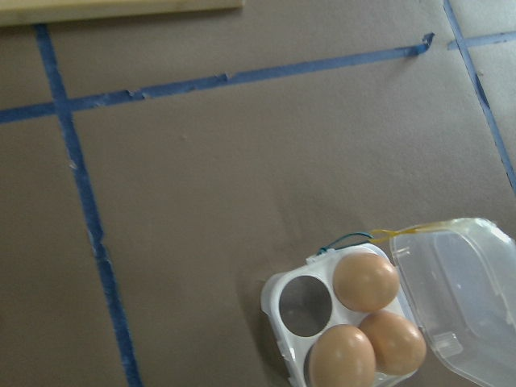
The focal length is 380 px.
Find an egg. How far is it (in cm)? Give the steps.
Location: (341, 360)
Edges: (310, 355), (374, 355)
Span in the image = 374 - 310 = 64 px
True span: about 4.2 cm
Distance from the camera = focal length * true span / span in the image = 380 * 4.2 / 64 = 24.9 cm
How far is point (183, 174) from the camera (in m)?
0.295
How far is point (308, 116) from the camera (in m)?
0.336
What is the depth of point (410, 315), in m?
0.287
